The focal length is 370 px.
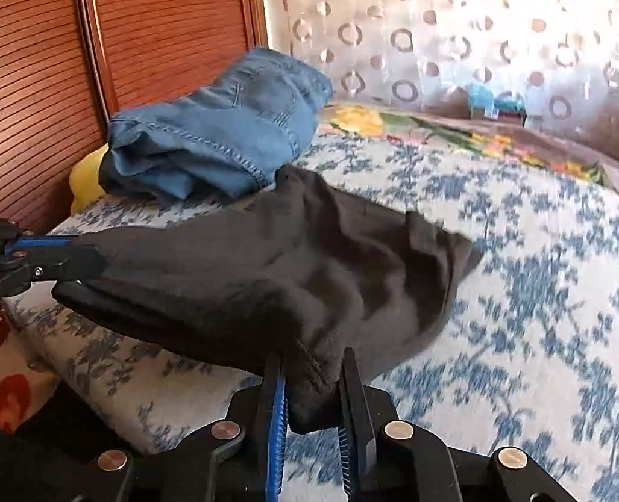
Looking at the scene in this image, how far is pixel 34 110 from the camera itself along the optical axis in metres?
0.672

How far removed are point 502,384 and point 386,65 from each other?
2.171 metres

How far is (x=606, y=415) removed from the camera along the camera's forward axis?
0.543ft

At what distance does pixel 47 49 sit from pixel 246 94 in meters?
0.660

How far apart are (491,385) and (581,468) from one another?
0.085 meters

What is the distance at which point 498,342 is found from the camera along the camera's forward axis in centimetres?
22.9

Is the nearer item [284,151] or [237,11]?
[284,151]

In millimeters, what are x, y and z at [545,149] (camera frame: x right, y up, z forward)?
(867, 383, 1133)

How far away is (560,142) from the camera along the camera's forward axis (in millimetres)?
1164

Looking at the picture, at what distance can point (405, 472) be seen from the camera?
63mm

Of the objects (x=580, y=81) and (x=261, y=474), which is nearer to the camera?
(x=261, y=474)

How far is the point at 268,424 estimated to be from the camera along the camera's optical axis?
7.9 cm

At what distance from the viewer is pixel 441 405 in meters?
0.199

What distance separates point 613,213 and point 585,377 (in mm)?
269

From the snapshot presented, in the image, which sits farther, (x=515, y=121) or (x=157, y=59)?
(x=515, y=121)

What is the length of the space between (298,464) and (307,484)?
0.013 metres

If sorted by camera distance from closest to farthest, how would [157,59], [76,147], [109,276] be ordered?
[109,276] → [76,147] → [157,59]

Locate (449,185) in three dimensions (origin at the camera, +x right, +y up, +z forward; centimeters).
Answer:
(16.1, 7.7, 40.4)

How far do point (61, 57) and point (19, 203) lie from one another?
1.254 feet

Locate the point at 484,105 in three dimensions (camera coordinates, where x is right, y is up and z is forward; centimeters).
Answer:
(93.7, 79.3, 172.8)

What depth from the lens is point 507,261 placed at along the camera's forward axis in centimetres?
29.4

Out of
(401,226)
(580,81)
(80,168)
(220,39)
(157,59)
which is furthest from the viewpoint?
(580,81)

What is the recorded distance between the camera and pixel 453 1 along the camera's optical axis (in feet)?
5.178
